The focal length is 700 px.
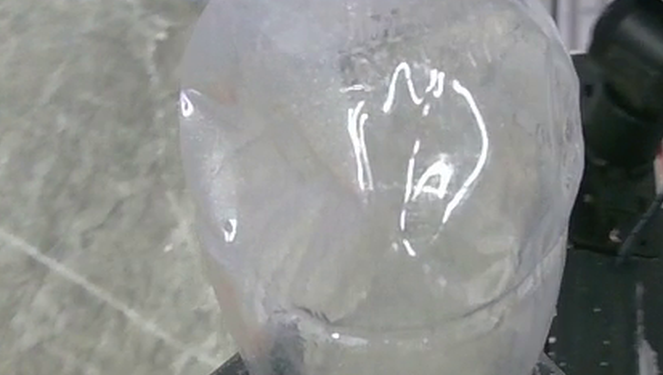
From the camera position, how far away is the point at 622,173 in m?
0.497

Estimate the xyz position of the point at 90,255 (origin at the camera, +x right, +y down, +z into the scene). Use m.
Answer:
(-0.151, 0.045, 0.464)

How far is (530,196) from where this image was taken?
0.285ft

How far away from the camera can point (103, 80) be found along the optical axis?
0.559 metres

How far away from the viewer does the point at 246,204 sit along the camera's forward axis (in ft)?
0.286

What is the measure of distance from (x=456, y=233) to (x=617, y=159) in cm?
45.8

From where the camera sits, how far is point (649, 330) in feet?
1.429

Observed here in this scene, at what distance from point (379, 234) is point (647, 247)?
1.495 feet

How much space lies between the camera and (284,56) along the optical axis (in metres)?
0.081

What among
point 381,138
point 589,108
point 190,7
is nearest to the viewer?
point 381,138

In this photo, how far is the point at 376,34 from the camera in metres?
0.080

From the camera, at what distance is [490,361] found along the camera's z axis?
0.086 meters

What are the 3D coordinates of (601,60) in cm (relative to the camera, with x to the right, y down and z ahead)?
(17.8, -8.4, 44.6)

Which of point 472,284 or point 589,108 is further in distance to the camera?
point 589,108

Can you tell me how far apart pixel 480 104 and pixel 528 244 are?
0.019m

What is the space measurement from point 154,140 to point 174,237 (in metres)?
0.086

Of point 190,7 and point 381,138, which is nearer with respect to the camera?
point 381,138

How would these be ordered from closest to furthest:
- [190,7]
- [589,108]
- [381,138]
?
[381,138] < [589,108] < [190,7]

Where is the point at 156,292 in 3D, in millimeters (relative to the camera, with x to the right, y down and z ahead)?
(-107, 67, 449)

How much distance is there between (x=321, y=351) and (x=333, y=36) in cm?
3.7

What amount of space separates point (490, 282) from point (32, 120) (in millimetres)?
506

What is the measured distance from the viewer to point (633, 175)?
497mm
